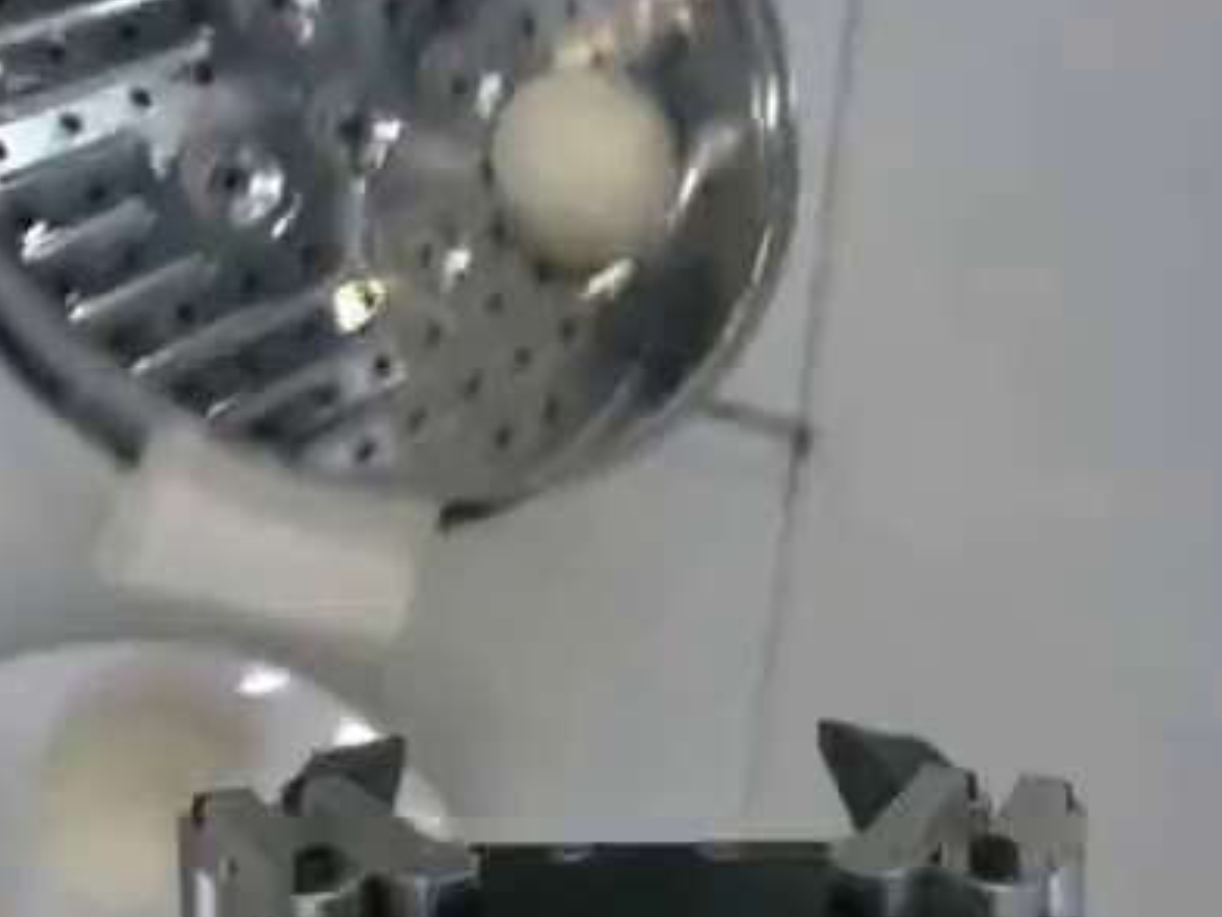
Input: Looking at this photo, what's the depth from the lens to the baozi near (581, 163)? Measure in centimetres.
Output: I'd estimate 37.1 centimetres.
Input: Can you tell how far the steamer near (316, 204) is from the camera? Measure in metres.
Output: Close to 0.360 metres.
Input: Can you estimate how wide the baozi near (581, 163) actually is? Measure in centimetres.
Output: Something like 6.9 centimetres.
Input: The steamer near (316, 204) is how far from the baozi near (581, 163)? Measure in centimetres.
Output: That's roughly 9.6 centimetres.
